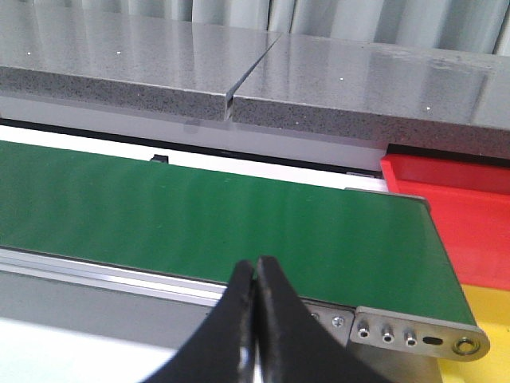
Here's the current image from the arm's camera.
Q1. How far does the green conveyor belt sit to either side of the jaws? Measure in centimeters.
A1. 6.9 cm to the right

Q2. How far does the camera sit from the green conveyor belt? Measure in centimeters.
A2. 29.9 cm

